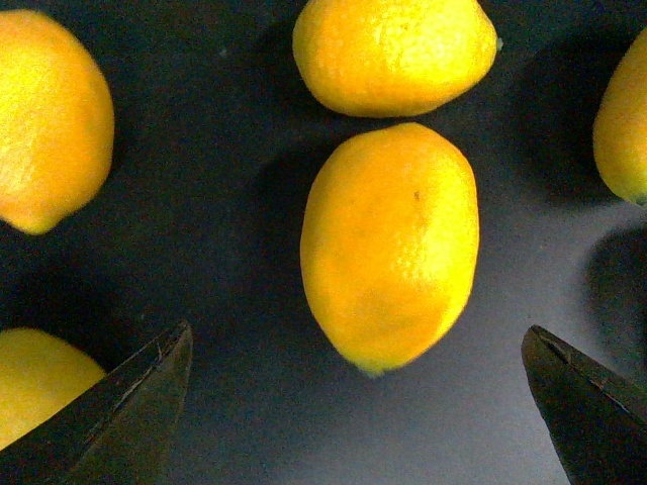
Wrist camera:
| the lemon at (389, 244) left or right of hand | Right. |
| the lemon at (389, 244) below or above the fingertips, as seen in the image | Above. |
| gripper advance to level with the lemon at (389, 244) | 29 mm. |
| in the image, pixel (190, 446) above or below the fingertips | Below. |
